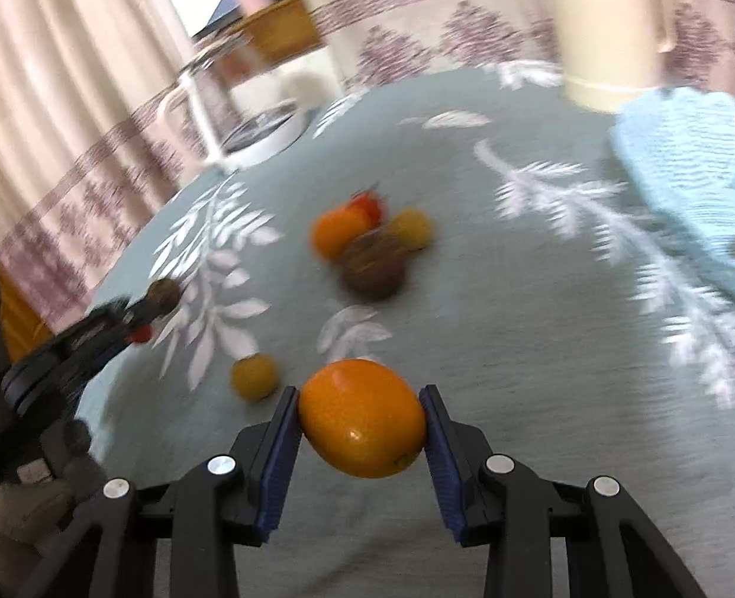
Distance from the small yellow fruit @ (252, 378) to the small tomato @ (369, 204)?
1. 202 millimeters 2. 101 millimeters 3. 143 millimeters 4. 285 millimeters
3

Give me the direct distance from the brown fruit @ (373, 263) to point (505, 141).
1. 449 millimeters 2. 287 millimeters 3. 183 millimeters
3

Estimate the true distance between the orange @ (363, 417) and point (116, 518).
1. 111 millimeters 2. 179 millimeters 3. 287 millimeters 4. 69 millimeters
4

